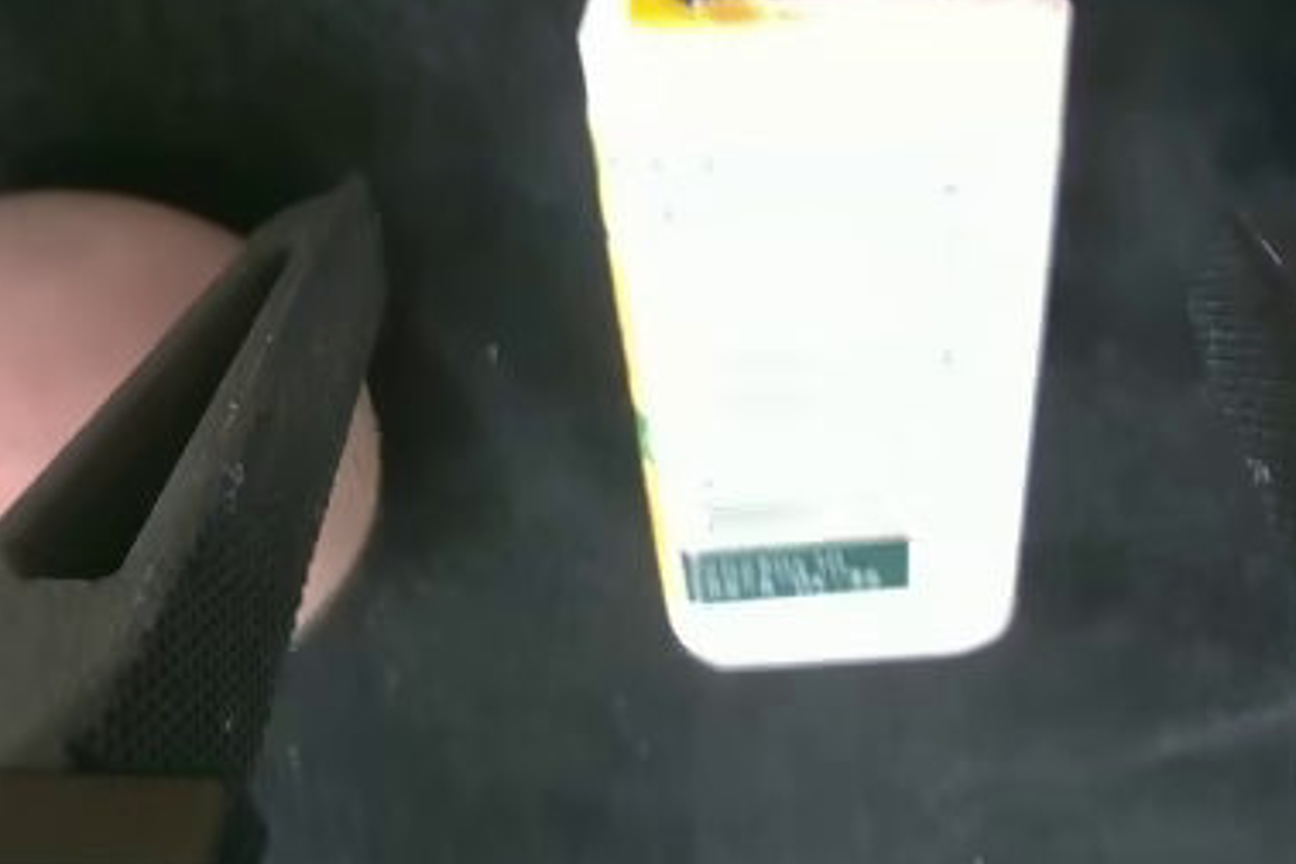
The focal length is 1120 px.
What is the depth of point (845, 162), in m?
0.093
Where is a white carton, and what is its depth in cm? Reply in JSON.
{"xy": [824, 25], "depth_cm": 8.8}
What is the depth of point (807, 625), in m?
0.124
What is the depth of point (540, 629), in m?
0.179
